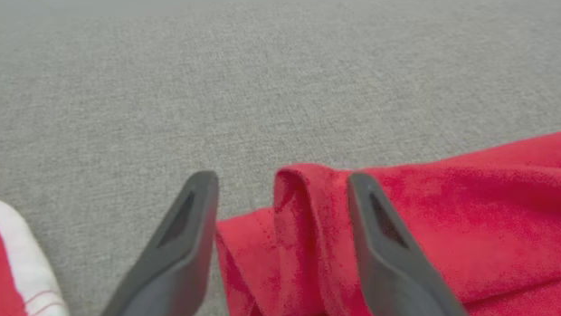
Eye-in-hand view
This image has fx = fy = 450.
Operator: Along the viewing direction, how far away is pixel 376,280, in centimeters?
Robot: 8.1 cm.
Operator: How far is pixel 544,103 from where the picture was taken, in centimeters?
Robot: 21.7 cm.
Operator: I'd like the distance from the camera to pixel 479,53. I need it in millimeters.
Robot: 255 mm.
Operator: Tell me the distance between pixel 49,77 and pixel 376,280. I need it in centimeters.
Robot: 22.9 cm.
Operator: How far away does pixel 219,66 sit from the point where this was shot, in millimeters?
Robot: 249 mm.
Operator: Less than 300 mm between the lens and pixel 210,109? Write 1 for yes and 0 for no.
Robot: 1
